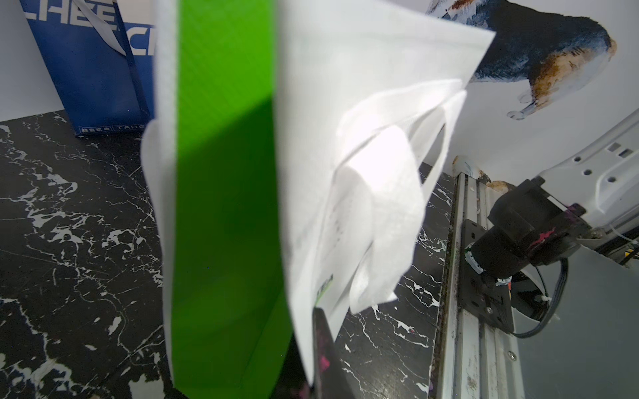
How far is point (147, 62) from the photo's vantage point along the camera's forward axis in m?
0.266

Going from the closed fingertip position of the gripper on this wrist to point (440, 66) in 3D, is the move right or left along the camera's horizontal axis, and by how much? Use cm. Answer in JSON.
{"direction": "right", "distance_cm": 4.8}

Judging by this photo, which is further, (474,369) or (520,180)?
(520,180)

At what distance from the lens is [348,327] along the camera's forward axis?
0.262 metres

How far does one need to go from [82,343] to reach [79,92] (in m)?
0.328

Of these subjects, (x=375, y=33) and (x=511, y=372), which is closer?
(x=375, y=33)

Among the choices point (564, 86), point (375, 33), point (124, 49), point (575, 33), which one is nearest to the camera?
point (375, 33)

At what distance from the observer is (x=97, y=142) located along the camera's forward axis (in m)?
0.368

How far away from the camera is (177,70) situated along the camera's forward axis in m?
0.046

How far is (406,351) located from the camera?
260 millimetres

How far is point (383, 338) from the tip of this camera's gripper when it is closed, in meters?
0.217

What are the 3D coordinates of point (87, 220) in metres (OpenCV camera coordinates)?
(-0.278, 0.030, 0.275)

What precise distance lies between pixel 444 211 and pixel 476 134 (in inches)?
9.13

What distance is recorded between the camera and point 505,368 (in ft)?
0.897

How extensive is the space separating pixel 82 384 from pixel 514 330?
1.580 feet

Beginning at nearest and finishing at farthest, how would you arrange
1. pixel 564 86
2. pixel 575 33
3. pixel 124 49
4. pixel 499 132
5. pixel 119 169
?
1. pixel 124 49
2. pixel 119 169
3. pixel 575 33
4. pixel 564 86
5. pixel 499 132

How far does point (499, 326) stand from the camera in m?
0.305

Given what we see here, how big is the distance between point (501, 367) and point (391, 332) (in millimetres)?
141

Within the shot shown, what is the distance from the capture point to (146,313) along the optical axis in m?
0.225

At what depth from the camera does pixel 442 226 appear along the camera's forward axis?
435 mm

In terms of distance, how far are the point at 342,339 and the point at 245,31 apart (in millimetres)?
280

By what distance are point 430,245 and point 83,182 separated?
1.774 ft

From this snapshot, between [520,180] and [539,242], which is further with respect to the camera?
[520,180]

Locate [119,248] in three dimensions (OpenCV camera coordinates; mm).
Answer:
(-226, 59, 261)

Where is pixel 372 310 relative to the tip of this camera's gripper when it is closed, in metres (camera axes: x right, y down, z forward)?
(0.076, 0.087, 0.188)

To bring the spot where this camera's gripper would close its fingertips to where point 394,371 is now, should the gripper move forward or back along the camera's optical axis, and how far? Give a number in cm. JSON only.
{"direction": "forward", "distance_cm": 14.7}

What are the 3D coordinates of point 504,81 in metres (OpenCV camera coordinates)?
(0.417, -0.229, 0.483)
